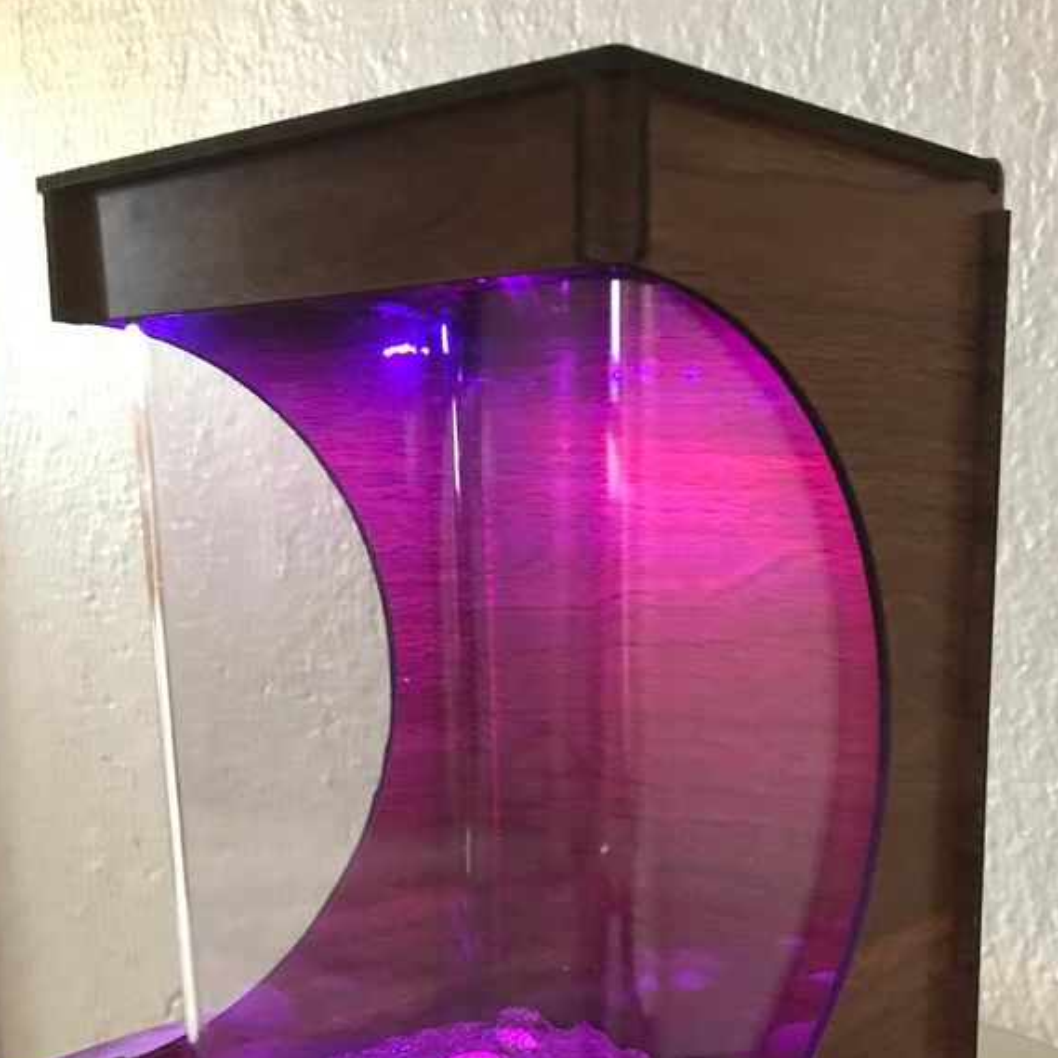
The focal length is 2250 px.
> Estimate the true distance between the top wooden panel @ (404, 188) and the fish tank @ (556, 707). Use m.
Approx. 0.140 metres.
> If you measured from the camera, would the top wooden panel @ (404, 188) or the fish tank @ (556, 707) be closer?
The top wooden panel.
